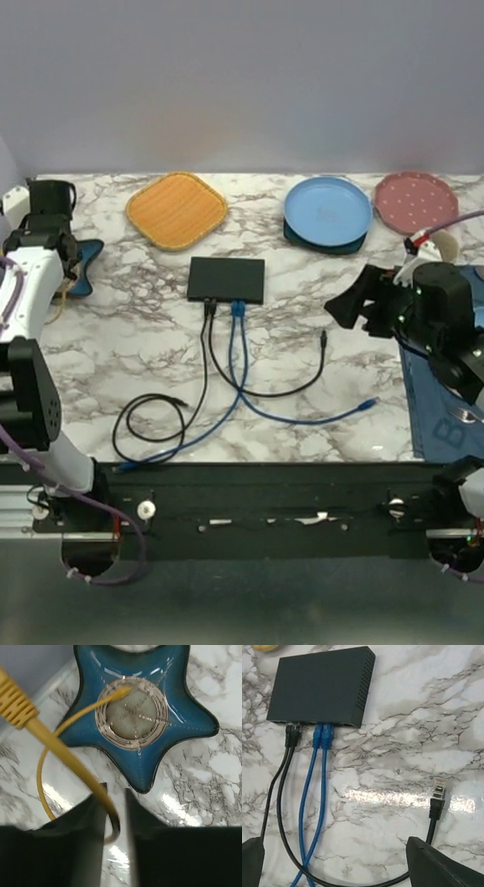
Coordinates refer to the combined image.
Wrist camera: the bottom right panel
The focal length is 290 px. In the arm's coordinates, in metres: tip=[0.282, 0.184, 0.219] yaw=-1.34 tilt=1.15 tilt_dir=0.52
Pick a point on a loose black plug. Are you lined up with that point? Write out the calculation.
Loose black plug: pixel (437, 795)
Where the gripper would land, going straight down: (440, 852)
Gap right in the picture ≈ 0.008 m
Gap up in the picture ≈ 0.058 m
Picture right, in the arm's axes = (cos(yaw), sin(yaw)) = (cos(-1.34), sin(-1.34)) = (0.229, -0.973)
Picture up, in the arm's axes = (-sin(yaw), cos(yaw)) = (0.973, 0.229)
Move = gap right × picture right + gap up × picture up = 0.008 × (0.229, -0.973) + 0.058 × (0.973, 0.229) = (0.058, 0.005) m
New position = tip + move = (0.282, 0.184) + (0.058, 0.005) = (0.340, 0.189) m
Distance to move = √(0.058² + 0.005²) = 0.058 m
Lined up (within 0.02 m)? 0.058 ≥ 0.02, so no
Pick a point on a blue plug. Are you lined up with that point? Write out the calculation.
Blue plug: pixel (323, 734)
Where the gripper would land, going straight down: (440, 852)
Gap right in the picture ≈ -0.137 m
Gap up in the picture ≈ 0.162 m
Picture right, in the arm's axes = (cos(yaw), sin(yaw)) = (cos(-1.34), sin(-1.34)) = (0.229, -0.973)
Picture up, in the arm's axes = (-sin(yaw), cos(yaw)) = (0.973, 0.229)
Move = gap right × picture right + gap up × picture up = -0.137 × (0.229, -0.973) + 0.162 × (0.973, 0.229) = (0.126, 0.170) m
New position = tip + move = (0.282, 0.184) + (0.126, 0.170) = (0.408, 0.354) m
Distance to move = √(0.126² + 0.170²) = 0.212 m
Lined up (within 0.02 m)? 0.212 ≥ 0.02, so no
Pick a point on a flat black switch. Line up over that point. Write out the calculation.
Flat black switch: pixel (322, 685)
Where the gripper would land, going straight down: (440, 852)
Gap right in the picture ≈ -0.131 m
Gap up in the picture ≈ 0.226 m
Picture right, in the arm's axes = (cos(yaw), sin(yaw)) = (cos(-1.34), sin(-1.34)) = (0.229, -0.973)
Picture up, in the arm's axes = (-sin(yaw), cos(yaw)) = (0.973, 0.229)
Move = gap right × picture right + gap up × picture up = -0.131 × (0.229, -0.973) + 0.226 × (0.973, 0.229) = (0.190, 0.179) m
New position = tip + move = (0.282, 0.184) + (0.190, 0.179) = (0.472, 0.363) m
Distance to move = √(0.190² + 0.179²) = 0.261 m
Lined up before the move (within 0.02 m)? 0.261 ≥ 0.02, so no
